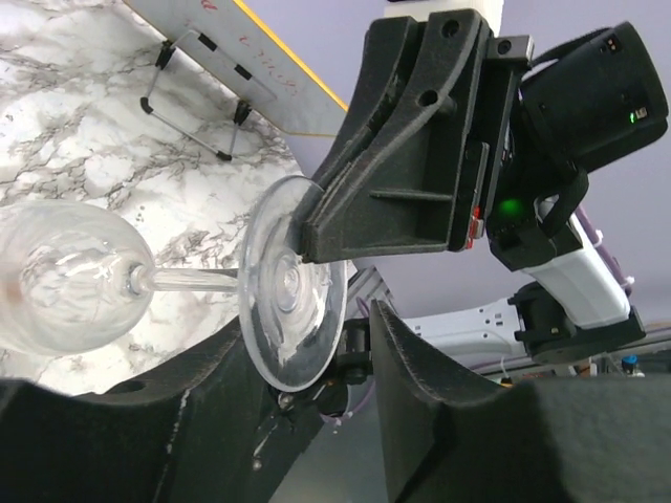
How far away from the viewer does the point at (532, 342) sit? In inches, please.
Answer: I'd say 18.7in.
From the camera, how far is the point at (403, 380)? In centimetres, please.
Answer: The depth is 7.8cm.
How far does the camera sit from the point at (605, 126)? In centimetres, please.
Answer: Looks like 21.7cm.
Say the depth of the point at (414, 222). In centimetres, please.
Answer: 18.4cm from the camera.
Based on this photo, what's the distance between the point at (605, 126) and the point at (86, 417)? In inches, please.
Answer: Best guess: 10.2in.
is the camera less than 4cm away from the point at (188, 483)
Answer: no
